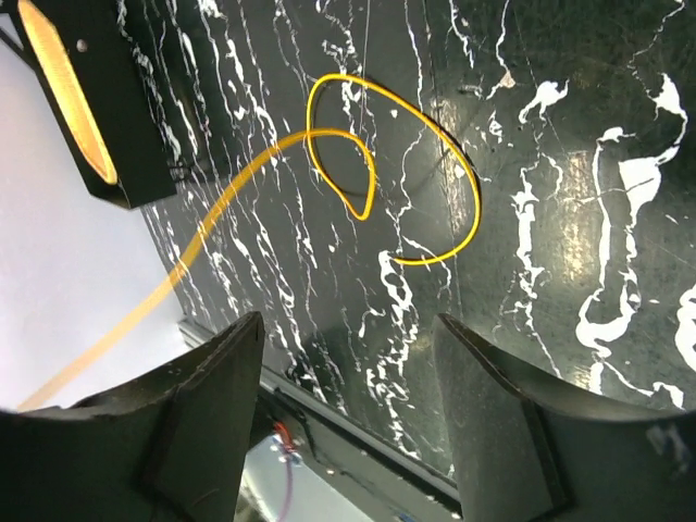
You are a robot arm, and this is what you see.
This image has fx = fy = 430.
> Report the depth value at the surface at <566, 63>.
roughly 16.1 cm
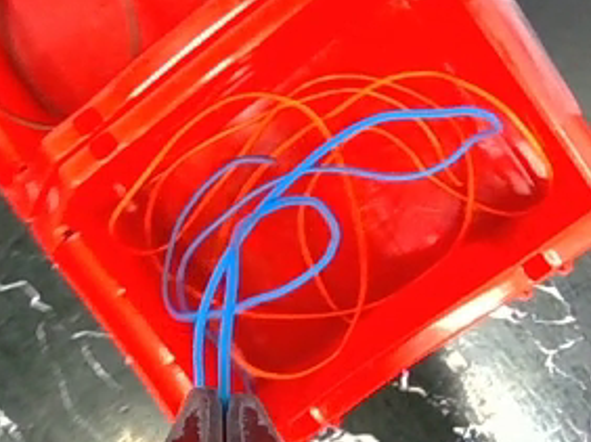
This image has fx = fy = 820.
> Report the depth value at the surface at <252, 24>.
roughly 26.0 cm
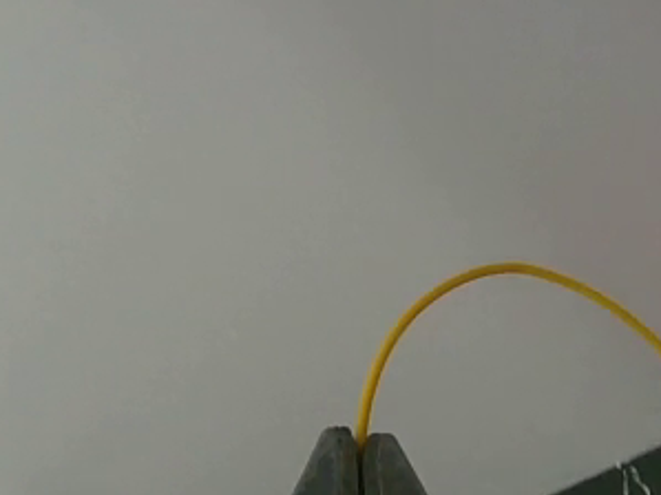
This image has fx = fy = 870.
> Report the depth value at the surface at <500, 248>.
roughly 38.6 cm
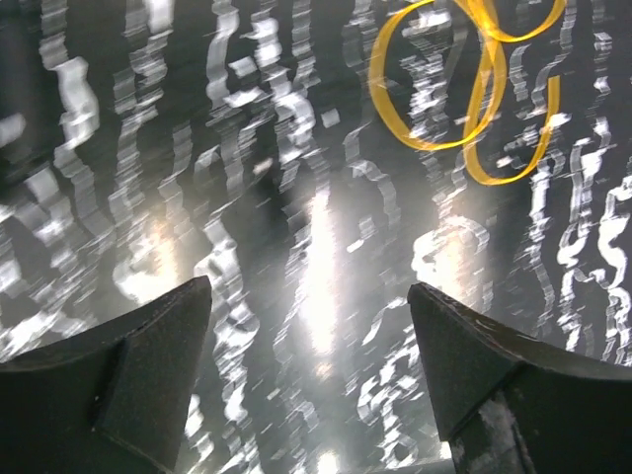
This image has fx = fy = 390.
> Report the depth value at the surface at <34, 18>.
roughly 23.9 cm
